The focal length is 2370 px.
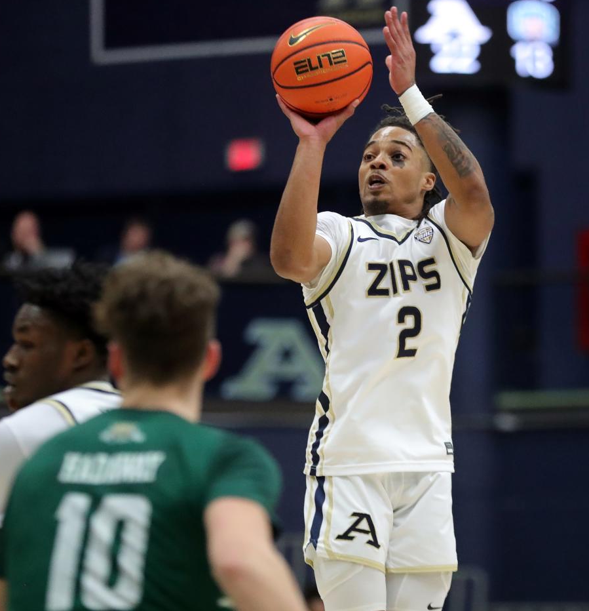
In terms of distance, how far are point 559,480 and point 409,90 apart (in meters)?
12.6

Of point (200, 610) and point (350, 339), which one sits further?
point (350, 339)

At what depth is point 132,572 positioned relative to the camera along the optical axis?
4.89 m

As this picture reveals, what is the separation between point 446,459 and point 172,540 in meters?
3.97

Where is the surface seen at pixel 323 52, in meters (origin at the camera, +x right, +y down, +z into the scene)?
(0.11, -0.96, 9.05)

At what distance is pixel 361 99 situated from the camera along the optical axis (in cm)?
921

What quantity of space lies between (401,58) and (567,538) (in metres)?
12.5

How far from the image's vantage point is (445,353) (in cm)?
892

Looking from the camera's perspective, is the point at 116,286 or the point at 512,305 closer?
the point at 116,286

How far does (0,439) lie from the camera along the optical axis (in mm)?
6746

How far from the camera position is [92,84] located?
29.0 meters

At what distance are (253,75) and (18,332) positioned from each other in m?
20.2

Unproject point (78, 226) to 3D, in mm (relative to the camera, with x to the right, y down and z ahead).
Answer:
(-2693, -986, 29608)

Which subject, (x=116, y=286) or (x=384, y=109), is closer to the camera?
(x=116, y=286)

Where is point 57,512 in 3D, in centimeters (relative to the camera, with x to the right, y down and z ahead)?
(-50, 44, 502)

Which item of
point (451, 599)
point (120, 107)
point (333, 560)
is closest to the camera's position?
point (333, 560)

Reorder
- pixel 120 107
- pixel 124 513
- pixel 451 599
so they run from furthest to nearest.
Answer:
pixel 120 107 → pixel 451 599 → pixel 124 513

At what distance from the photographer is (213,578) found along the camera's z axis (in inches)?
196

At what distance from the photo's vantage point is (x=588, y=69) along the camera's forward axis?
27.2 metres

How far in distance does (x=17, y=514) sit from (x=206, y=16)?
16907 mm

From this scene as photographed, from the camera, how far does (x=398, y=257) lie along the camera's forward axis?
895 centimetres

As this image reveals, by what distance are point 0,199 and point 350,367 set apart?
21316 millimetres

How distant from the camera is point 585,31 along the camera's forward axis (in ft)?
89.2
